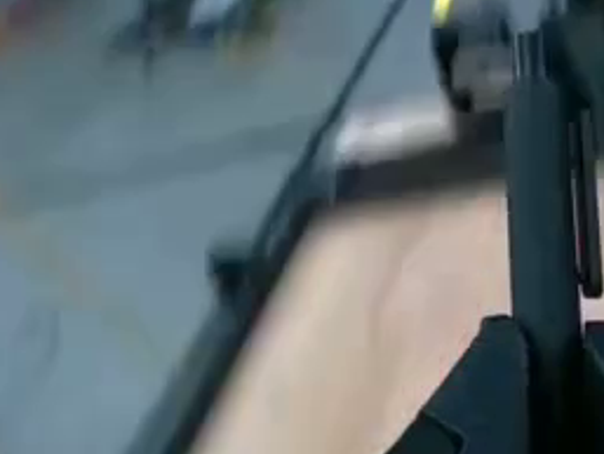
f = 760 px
camera depth of the thin black pen @ 539,187: 10 centimetres
the thin black pen @ 539,187 → point 59,290 length: 312 centimetres
point 280,269 behind point 532,382 (depth): 65 centimetres
depth of point 191,114: 388 centimetres
point 59,290 camera distance: 308 centimetres
